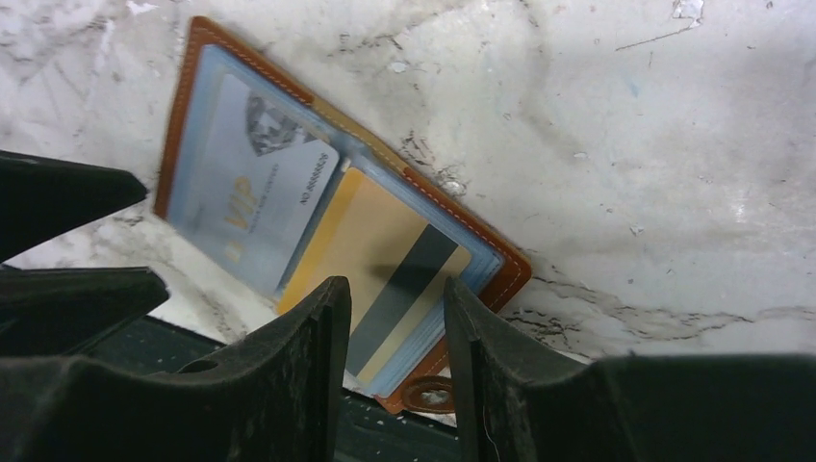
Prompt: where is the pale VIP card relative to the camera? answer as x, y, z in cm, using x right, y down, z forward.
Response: [-5.9, -2.7, 17.0]

